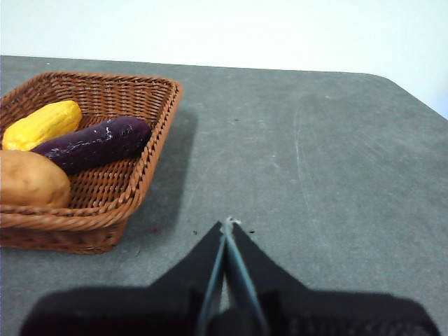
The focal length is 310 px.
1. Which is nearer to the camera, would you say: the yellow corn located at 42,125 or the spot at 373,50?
The yellow corn located at 42,125
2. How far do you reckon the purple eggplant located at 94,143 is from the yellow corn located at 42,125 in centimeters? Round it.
6 centimeters
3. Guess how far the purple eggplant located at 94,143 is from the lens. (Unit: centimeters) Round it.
32 centimeters
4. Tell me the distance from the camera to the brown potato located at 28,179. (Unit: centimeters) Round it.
24 centimeters
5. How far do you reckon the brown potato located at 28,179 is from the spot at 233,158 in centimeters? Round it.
22 centimeters
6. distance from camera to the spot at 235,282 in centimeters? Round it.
10 centimeters
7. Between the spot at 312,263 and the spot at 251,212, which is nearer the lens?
The spot at 312,263
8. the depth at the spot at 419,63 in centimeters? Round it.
72 centimeters
